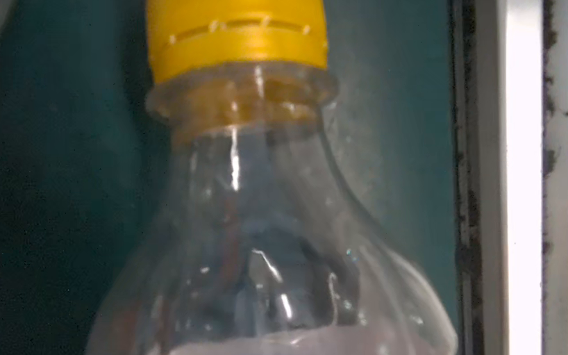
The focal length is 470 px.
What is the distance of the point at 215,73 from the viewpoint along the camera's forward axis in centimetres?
7.6

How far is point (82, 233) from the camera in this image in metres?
0.10

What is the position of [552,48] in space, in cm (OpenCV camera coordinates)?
(6.0, -2.6, 11.1)

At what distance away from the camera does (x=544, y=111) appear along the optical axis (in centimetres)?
11.1

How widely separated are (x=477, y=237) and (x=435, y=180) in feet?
0.06

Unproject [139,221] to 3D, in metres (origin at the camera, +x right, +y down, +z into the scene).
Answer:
(-0.031, 0.010, 0.099)

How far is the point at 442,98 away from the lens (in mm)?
109

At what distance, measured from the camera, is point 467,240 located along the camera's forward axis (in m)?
0.11

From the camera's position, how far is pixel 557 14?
0.11 meters

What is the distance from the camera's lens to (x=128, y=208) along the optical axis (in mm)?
99

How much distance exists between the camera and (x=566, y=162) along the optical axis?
11.2cm

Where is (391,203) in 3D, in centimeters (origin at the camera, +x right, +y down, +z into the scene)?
(2.5, 0.7, 10.8)

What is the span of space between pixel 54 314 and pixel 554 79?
0.12m

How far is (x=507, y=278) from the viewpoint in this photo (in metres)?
0.11

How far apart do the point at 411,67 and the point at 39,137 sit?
0.261 feet
